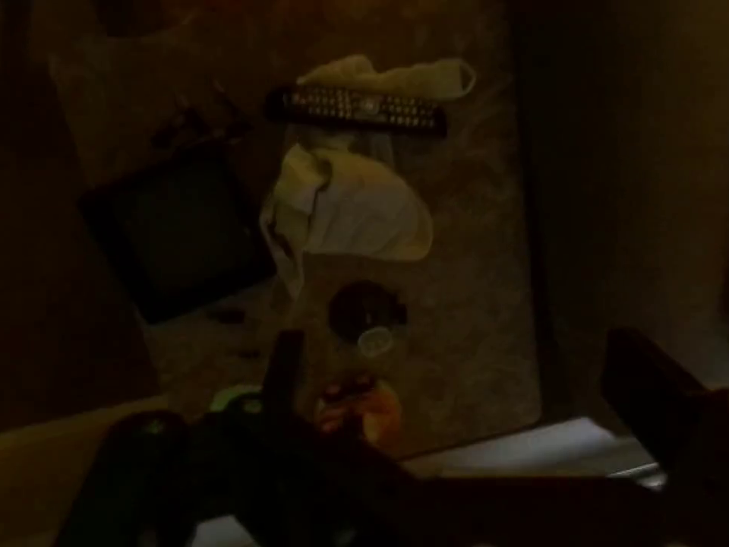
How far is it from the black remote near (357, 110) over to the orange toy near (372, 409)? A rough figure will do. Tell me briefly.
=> Straight line: 386mm.
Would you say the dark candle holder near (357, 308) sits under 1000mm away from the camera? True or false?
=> True
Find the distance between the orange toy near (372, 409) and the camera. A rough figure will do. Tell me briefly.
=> 746mm or so.
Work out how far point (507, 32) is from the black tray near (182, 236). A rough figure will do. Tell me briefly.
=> 457mm or so.
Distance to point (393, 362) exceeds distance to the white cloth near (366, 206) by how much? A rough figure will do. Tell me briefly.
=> Roughly 141mm.
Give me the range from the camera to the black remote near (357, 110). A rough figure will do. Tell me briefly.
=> The black remote near (357, 110) sits about 614mm away.
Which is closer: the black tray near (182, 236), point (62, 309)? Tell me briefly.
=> That's the black tray near (182, 236).
